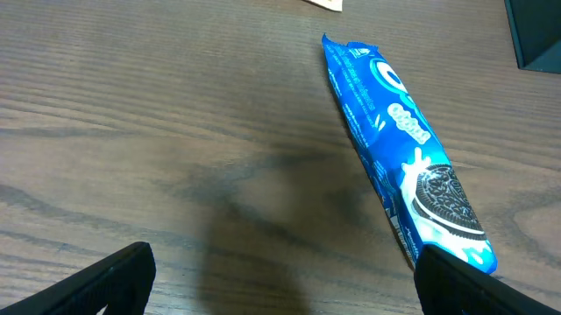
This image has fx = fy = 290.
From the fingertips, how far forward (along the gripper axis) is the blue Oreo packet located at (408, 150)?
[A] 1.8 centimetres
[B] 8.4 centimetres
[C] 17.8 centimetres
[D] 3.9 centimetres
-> B
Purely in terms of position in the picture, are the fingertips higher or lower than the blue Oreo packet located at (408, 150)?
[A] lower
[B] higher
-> A
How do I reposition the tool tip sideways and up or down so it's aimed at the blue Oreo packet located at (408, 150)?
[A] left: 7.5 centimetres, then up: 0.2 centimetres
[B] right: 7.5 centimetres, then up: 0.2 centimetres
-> B
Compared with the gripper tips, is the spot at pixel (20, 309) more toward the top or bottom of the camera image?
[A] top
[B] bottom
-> B
